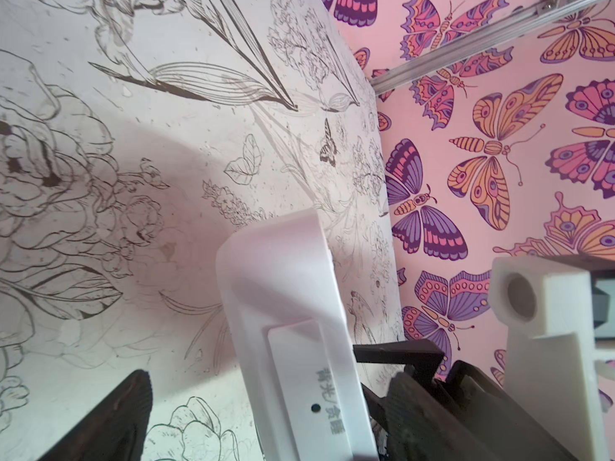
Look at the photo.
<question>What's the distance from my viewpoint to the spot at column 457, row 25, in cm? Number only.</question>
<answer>71.8</answer>
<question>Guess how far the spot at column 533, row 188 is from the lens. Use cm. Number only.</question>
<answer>67.6</answer>
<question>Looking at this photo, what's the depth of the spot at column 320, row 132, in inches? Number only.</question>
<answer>17.6</answer>
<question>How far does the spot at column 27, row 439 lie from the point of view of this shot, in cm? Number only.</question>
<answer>11.1</answer>
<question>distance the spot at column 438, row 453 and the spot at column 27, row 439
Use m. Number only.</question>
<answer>0.166</answer>
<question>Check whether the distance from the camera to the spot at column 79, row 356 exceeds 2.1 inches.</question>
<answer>yes</answer>
